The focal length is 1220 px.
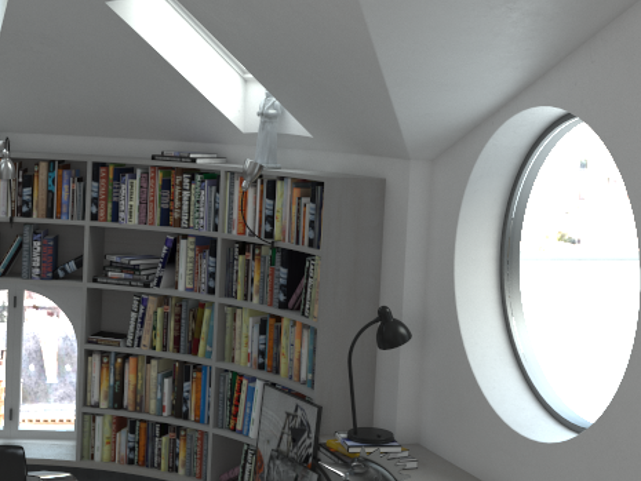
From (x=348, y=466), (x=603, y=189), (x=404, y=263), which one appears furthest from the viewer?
(x=603, y=189)

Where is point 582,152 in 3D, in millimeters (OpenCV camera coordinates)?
(6902, -2333, 32249)

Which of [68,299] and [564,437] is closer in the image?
[564,437]

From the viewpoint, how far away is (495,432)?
572 centimetres

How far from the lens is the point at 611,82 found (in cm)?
489

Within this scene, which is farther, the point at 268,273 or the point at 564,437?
the point at 268,273

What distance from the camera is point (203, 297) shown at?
284 inches

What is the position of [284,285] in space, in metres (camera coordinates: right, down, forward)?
(-0.20, 0.25, 6.84)

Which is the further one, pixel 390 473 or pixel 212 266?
pixel 212 266

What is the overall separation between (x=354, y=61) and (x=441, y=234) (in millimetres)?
1322

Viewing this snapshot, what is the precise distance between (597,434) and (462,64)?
5.30 ft

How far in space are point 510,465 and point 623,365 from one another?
58.5ft

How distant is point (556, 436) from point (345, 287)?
1474 millimetres

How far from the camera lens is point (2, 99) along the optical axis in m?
7.37

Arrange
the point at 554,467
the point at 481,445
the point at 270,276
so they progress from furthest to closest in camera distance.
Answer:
the point at 270,276, the point at 481,445, the point at 554,467

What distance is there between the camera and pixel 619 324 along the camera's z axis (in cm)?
2291

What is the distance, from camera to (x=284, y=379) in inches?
269

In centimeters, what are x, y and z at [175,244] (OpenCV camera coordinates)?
(-88, 2, 740)

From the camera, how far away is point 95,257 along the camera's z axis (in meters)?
7.61

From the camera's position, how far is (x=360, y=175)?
6690mm

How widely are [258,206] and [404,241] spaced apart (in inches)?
41.0

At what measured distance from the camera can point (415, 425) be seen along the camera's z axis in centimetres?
642

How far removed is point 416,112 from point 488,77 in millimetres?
434
